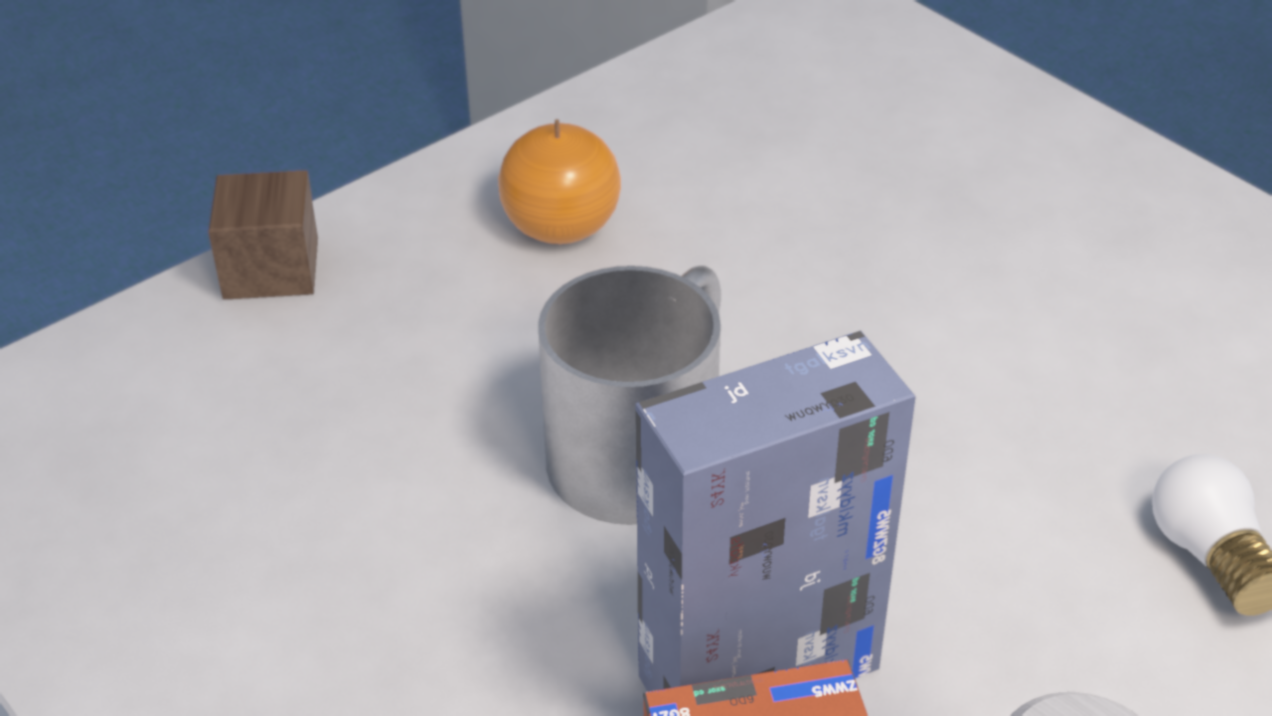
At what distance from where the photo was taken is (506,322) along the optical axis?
89.5cm

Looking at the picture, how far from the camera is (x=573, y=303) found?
0.794 metres

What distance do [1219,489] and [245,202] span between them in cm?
47.4

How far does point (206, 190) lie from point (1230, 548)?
1.923 meters

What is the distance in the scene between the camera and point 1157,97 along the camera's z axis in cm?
260.0

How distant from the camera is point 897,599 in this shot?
2.505ft

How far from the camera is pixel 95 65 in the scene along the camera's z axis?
2.682 meters

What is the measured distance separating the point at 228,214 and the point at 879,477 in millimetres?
386

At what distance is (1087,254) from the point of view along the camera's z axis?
0.931m

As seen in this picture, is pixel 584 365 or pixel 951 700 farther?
pixel 584 365

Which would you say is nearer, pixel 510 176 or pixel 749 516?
pixel 749 516

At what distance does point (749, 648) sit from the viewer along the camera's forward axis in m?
0.686

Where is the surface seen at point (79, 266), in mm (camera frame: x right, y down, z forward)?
(-715, -118, 2339)

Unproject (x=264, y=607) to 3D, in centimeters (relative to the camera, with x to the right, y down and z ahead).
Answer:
(-15.6, 10.4, 76.3)

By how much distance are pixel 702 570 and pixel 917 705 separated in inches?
5.34

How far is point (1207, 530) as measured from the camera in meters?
0.751

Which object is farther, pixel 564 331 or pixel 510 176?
pixel 510 176
